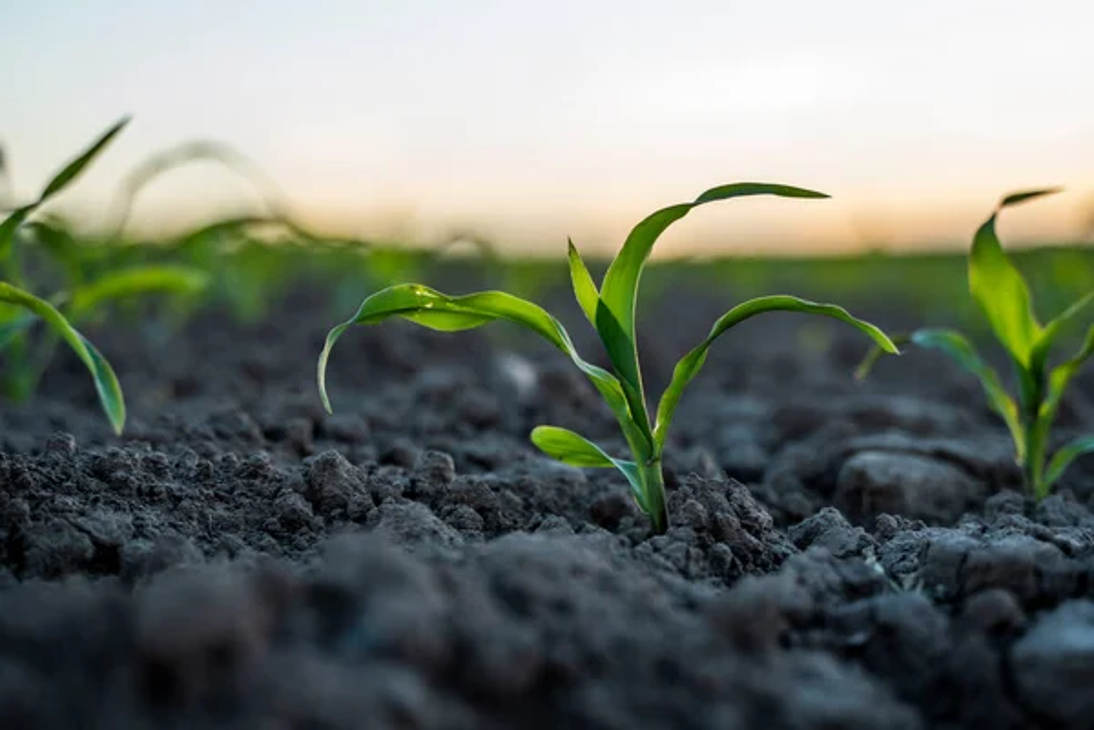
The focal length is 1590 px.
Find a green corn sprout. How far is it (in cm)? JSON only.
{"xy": [613, 336], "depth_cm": 54.8}
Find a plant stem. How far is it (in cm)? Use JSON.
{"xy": [655, 493], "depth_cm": 54.7}
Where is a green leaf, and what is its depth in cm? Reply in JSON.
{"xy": [473, 318], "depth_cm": 55.8}
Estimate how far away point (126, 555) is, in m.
0.501
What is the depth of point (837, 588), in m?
0.489
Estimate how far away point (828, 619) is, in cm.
47.1
